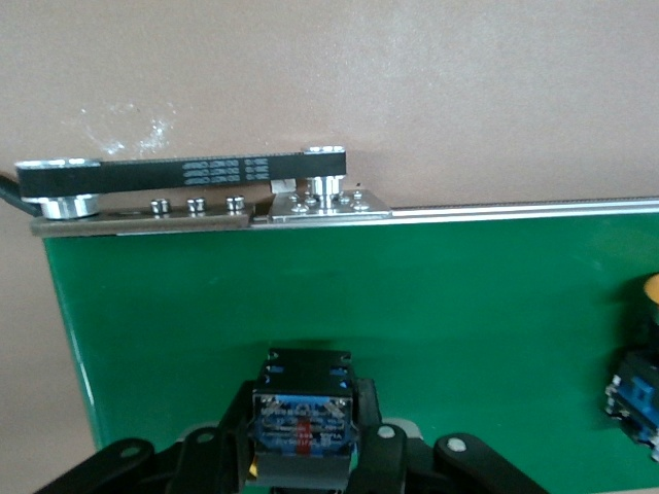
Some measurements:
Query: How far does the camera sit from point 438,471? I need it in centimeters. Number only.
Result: 10.6
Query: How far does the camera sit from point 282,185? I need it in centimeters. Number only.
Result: 18.1
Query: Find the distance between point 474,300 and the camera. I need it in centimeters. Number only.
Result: 16.9
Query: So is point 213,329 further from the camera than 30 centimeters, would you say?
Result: Nope
